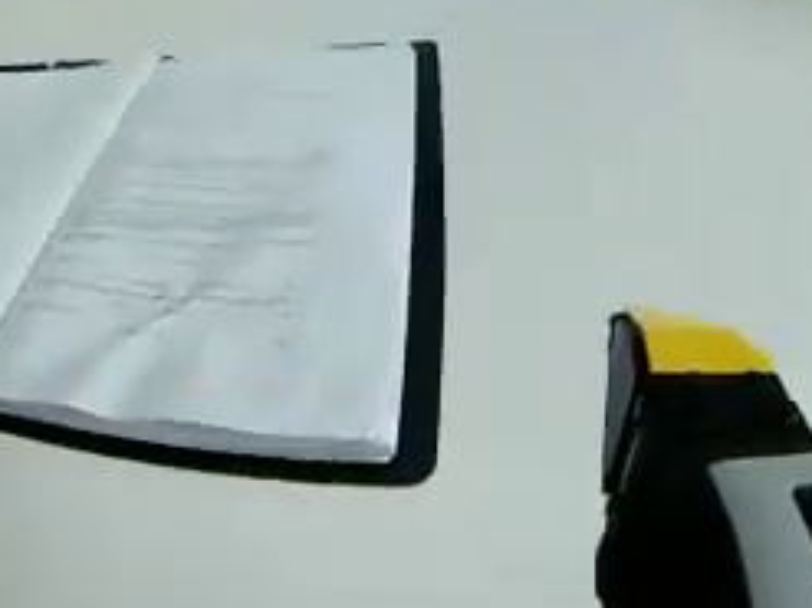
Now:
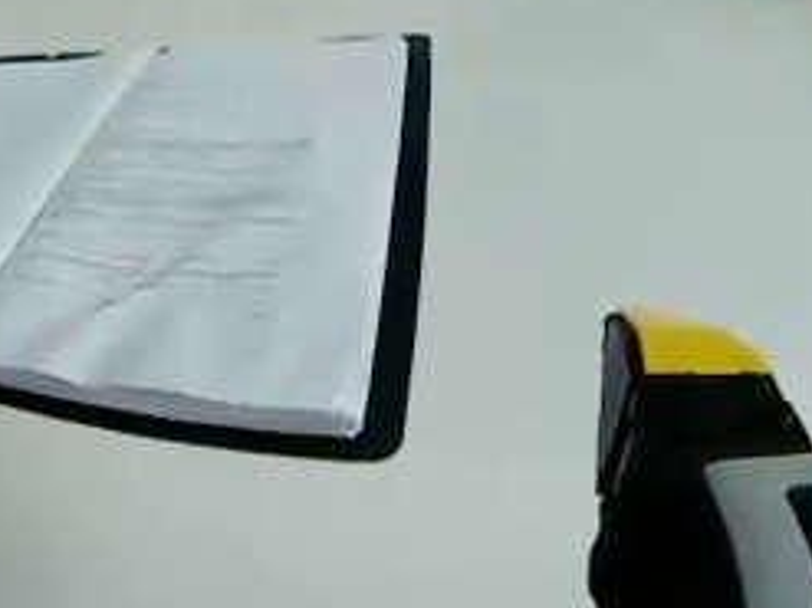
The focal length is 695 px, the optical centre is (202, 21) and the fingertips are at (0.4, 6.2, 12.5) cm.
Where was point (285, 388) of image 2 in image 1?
[315, 416]
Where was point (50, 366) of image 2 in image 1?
[74, 399]
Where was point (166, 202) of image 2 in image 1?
[180, 223]
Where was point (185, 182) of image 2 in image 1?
[199, 202]
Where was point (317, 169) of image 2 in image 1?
[332, 186]
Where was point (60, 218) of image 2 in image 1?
[73, 242]
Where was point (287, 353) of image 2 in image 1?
[315, 380]
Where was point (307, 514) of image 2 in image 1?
[334, 540]
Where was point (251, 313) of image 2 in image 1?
[275, 340]
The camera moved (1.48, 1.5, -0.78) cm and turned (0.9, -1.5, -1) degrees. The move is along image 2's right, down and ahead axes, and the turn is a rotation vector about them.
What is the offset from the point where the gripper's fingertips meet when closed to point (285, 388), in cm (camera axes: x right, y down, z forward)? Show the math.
In image 1: (315, 416)
Lens distortion: too large to triangulate
Depth by eye ≈ 22.6 cm
Right of the camera ≈ 3.0 cm
Down from the camera ≈ 13.3 cm
From the fingertips = (right, down, depth) - fingertips = (3.0, 13.3, 22.6) - (0.4, 6.2, 12.5) = (2.6, 7.1, 10.1) cm
Between the fingers? no
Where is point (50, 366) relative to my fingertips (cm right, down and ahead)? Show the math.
In image 1: (74, 399)
Lens distortion: too large to triangulate
Depth by eye ≈ 25.7 cm
Right of the camera ≈ -6.3 cm
Down from the camera ≈ 14.3 cm
From the fingertips = (right, down, depth) - fingertips = (-6.3, 14.3, 25.7) - (0.4, 6.2, 12.5) = (-6.7, 8.1, 13.2) cm
Between the fingers? no
